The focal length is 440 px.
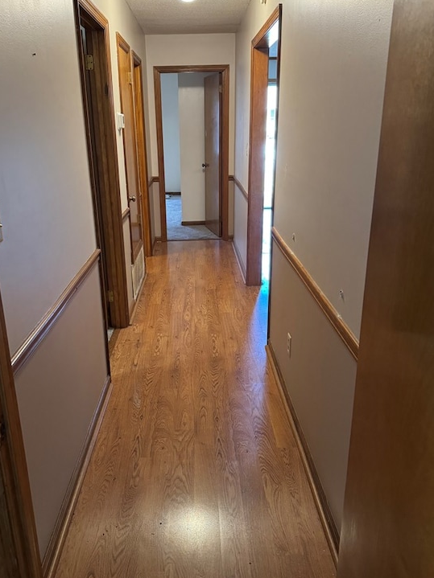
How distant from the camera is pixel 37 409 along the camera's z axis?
1.44 meters

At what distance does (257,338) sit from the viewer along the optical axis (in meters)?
3.20

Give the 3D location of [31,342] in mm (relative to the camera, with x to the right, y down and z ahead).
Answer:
(-583, 169, 1358)

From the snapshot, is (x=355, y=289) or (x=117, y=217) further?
(x=117, y=217)

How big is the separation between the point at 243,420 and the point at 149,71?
4233 millimetres

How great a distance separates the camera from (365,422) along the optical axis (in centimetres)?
97

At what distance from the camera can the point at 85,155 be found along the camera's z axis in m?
2.14

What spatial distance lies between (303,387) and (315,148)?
3.49ft

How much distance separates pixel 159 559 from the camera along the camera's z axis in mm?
1590

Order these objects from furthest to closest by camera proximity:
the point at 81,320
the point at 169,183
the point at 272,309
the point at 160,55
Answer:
the point at 169,183 → the point at 160,55 → the point at 272,309 → the point at 81,320

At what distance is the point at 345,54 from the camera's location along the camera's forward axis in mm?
1378

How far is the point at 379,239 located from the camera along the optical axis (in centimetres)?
88

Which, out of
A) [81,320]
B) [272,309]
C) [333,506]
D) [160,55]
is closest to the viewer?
[333,506]

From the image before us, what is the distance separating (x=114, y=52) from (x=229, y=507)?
289cm

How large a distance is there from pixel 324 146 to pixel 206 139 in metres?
4.66

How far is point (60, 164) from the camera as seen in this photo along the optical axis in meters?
1.74

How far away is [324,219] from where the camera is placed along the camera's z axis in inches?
65.8

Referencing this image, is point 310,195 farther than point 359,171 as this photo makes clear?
Yes

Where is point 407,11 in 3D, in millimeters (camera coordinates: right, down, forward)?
(312, -457, 718)

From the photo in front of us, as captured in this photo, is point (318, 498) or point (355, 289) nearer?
point (355, 289)

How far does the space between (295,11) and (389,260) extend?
68.5 inches

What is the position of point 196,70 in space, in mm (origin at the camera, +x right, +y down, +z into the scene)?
(-243, -2533, 4984)

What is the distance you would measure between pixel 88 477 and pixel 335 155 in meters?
1.68
